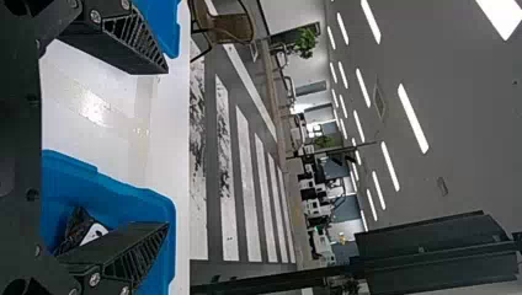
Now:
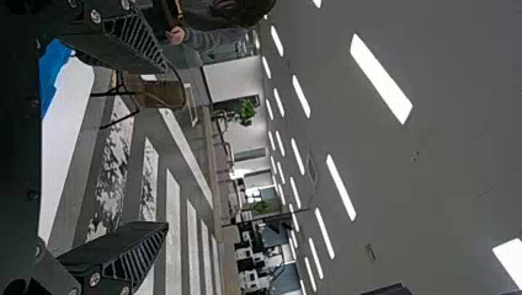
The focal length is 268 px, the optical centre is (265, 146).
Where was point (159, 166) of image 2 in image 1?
[229, 102]
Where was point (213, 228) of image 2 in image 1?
[278, 160]
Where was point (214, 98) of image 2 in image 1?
[272, 31]
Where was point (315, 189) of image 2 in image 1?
[382, 123]
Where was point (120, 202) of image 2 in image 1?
[202, 134]
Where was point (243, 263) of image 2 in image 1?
[306, 192]
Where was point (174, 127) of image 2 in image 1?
[238, 63]
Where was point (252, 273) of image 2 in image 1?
[315, 201]
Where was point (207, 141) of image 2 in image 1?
[268, 77]
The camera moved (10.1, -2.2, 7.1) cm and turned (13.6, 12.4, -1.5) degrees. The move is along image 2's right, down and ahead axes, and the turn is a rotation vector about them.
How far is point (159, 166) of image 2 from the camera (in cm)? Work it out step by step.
In image 1: (229, 102)
Lens distortion: small
Without the rotation = (229, 102) rotated by (-13.6, -12.4, 1.5) degrees = (168, 164)
Shift in x = 168 - 159 = 9 px, too small to triangulate
Depth ≈ 355.7 cm
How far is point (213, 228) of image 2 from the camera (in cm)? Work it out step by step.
In image 1: (278, 160)
Lens distortion: small
Without the rotation = (278, 160) rotated by (-13.6, -12.4, 1.5) degrees = (217, 226)
Shift in x = 217 - 213 = 4 px, too small to triangulate
Depth ≈ 643.4 cm
